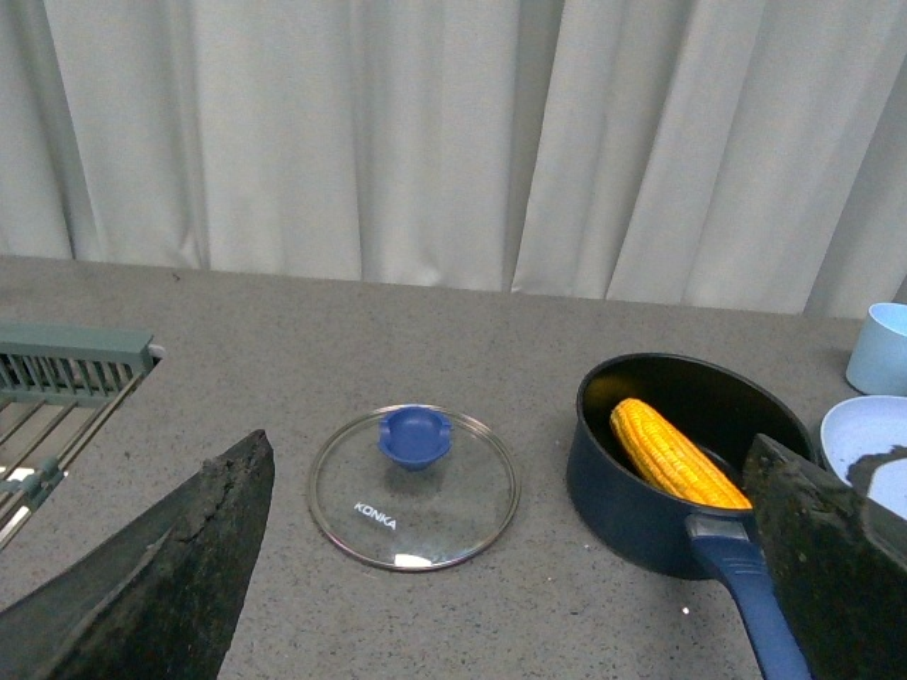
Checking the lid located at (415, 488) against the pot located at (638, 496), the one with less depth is the pot.
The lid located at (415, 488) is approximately 16.9 centimetres in width.
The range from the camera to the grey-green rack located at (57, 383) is 62.8 centimetres.
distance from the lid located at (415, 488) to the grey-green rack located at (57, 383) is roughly 45.4 centimetres
